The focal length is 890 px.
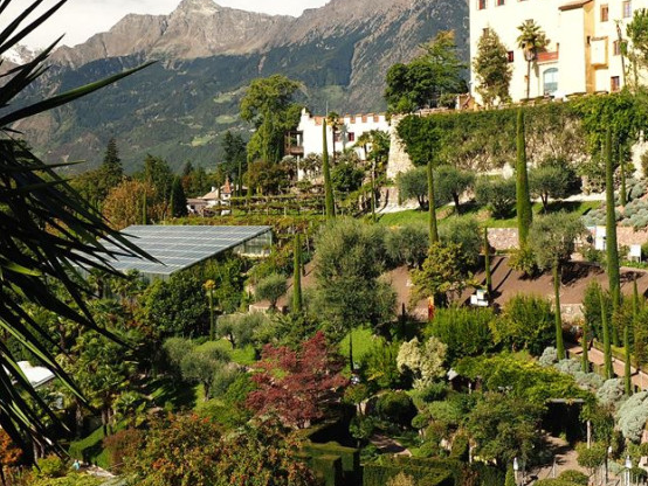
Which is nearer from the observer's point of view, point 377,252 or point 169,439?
point 169,439

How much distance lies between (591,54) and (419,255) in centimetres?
2374

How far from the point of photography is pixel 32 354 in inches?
201

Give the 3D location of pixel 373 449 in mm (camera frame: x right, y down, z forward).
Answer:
(1576, 6509, 28427)

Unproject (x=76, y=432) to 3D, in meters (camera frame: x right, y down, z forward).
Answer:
(-8.73, 6.70, 31.96)

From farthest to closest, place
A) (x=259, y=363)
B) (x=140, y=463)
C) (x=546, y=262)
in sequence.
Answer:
(x=546, y=262) → (x=259, y=363) → (x=140, y=463)

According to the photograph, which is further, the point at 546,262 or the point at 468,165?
the point at 468,165

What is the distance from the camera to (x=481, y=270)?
146 ft

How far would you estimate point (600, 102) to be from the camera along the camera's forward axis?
5229 centimetres

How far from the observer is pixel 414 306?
41.0 meters

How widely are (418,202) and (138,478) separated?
4117 centimetres

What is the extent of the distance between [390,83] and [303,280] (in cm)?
3246

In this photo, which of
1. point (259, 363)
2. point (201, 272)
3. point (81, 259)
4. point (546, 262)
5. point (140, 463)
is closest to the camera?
point (81, 259)

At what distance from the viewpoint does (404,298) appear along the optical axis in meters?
43.1

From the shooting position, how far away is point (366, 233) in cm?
4124

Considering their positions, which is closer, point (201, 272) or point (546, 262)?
point (546, 262)

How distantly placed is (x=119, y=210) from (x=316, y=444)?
49.5 metres

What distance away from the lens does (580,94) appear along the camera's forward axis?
5683 centimetres

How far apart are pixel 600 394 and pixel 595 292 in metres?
7.55

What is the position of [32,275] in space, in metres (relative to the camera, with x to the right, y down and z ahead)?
(-1.67, 0.18, 5.15)

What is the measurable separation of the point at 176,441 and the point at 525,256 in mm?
24965

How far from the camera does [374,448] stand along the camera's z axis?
28630 mm

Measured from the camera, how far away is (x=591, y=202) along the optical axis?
5020 cm
